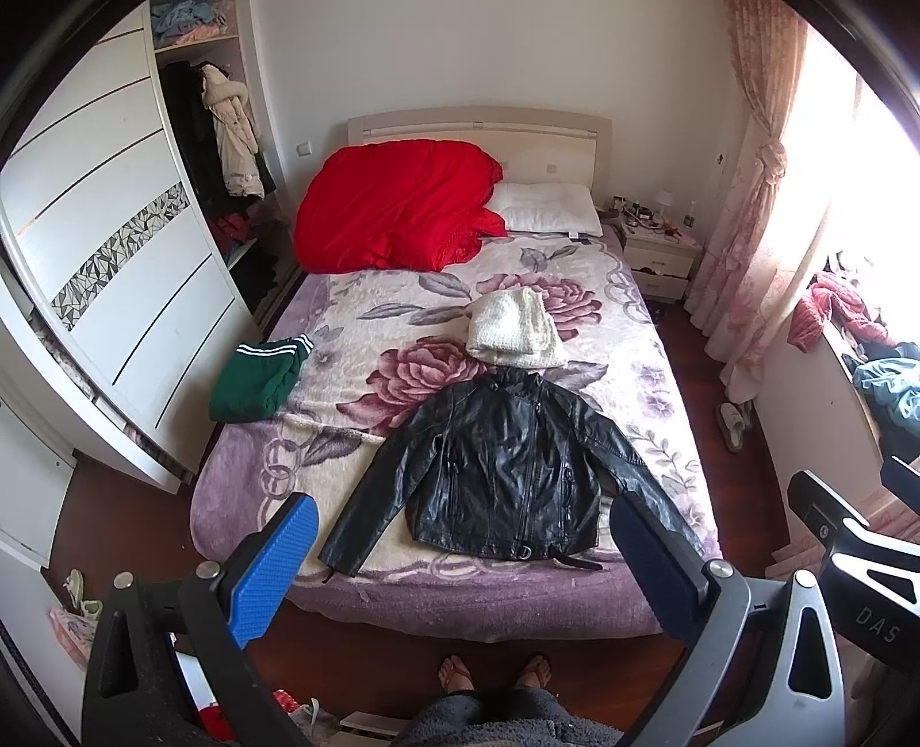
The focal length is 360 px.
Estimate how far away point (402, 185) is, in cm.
136.5
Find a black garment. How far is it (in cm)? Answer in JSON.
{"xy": [499, 465], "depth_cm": 85.8}
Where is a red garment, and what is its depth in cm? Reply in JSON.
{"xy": [401, 203], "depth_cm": 135.8}
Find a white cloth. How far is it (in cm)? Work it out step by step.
Pixel: (512, 330)
Edges: (469, 327), (555, 327)
Size in the image = 555 - 469 = 86 px
Real size: about 25.3 cm
Distance = focal length * real size / size in the image = 360 * 25.3 / 86 = 105.9 cm
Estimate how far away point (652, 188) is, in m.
1.654
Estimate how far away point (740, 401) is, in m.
1.328
